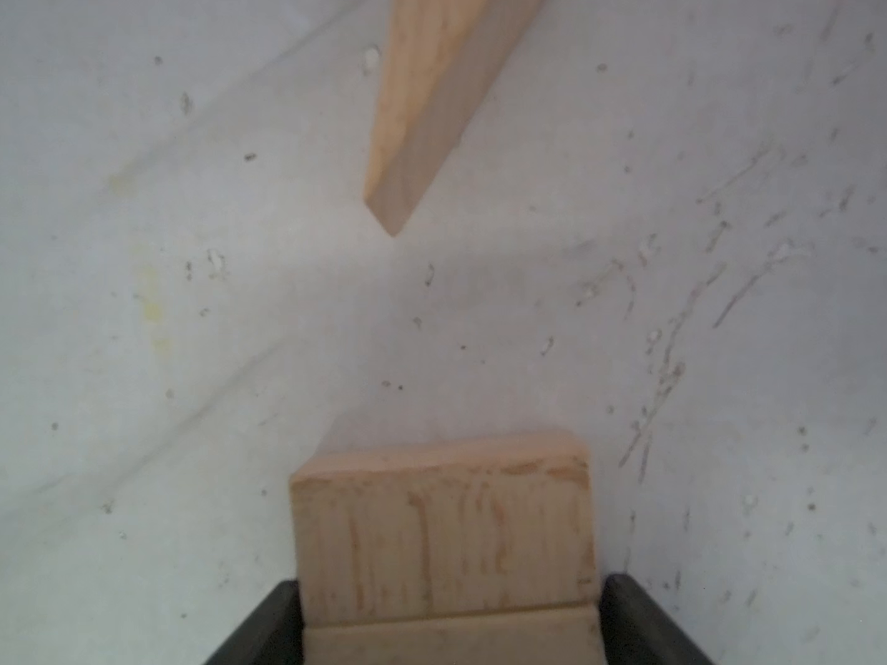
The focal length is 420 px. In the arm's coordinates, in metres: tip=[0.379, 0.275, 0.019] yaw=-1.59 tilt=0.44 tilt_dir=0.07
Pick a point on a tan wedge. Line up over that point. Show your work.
Tan wedge: at (436, 105)
Going straight down, the gripper lands at: (453, 604)
Error right in the image ≈ -0.003 m
Error up in the image ≈ 0.096 m
Image right, in the arm's axes = (cos(yaw), sin(yaw)) = (cos(-1.59), sin(-1.59)) = (-0.019, -1.000)
Image up, in the arm's axes = (-sin(yaw), cos(yaw)) = (1.000, -0.019)
Move = error right · image right + error up · image up = -0.003 · (-0.019, -1.000) + 0.096 · (1.000, -0.019) = (0.096, 0.001) m
Target = tip + move = (0.379, 0.275) + (0.096, 0.001) = (0.475, 0.276) m
Distance to move = √(0.096² + 0.001²) = 0.096 m
Lined up before moving (within 0.02 m)? 0.096 ≥ 0.02, so no
